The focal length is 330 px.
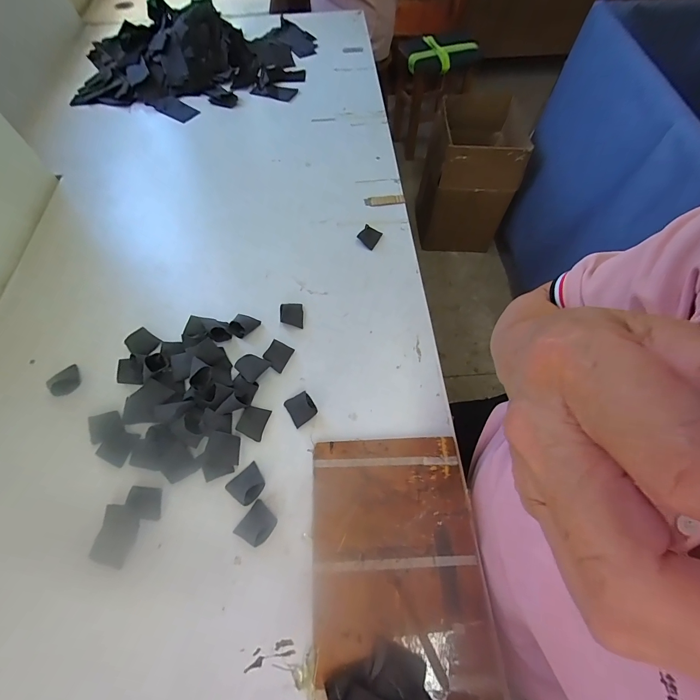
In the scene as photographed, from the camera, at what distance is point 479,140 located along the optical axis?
1575mm

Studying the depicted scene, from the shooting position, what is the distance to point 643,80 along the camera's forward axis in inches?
34.37

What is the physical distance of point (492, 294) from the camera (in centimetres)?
157.1

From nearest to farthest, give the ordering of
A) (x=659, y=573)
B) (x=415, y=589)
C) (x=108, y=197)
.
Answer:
(x=659, y=573)
(x=415, y=589)
(x=108, y=197)

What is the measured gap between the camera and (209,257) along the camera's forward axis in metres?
0.600

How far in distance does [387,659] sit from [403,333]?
38.2cm

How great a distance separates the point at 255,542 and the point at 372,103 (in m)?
0.933

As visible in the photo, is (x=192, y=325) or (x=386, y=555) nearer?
(x=386, y=555)

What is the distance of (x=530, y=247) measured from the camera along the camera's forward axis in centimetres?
127.0

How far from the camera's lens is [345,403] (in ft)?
1.527

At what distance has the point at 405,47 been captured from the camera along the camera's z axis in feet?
5.111

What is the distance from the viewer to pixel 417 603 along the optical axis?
354 mm

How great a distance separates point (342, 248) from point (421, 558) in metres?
0.481

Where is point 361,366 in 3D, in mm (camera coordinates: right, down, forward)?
(17, 24, 497)

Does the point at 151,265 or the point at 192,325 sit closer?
the point at 192,325

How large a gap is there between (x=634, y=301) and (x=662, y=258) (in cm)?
2.8

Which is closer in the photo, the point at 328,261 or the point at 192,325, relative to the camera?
the point at 192,325

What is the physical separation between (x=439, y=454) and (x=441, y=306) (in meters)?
1.197

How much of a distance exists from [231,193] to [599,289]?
0.671 metres

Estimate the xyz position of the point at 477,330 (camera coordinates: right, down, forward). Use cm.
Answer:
(56.2, -8.7, 146.8)

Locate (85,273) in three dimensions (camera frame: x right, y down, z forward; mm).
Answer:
(-462, -133, 584)

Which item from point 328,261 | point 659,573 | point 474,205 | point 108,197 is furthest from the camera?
point 474,205

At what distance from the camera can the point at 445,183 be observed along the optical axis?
1310mm
